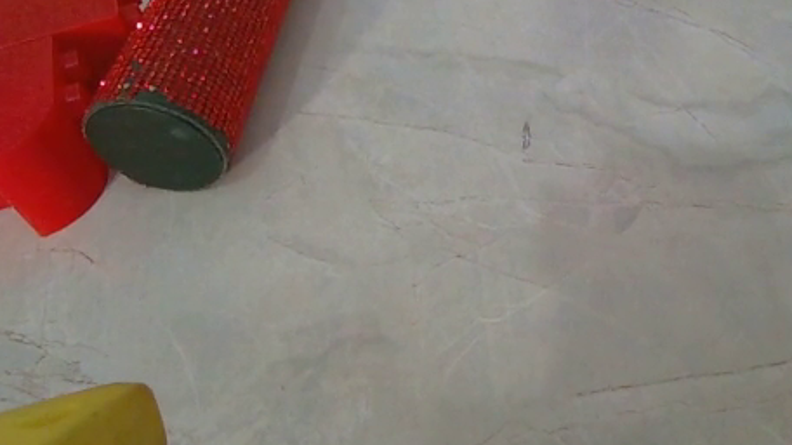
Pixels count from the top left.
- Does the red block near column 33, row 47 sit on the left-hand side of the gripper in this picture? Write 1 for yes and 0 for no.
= 1
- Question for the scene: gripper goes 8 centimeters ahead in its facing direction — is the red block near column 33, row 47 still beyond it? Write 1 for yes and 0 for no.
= 1
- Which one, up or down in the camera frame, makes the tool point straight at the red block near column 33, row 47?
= up
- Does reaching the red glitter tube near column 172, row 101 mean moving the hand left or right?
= left
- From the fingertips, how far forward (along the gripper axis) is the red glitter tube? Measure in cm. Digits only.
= 9.7
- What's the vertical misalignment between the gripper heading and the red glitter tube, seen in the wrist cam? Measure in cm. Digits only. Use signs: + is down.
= -1.0
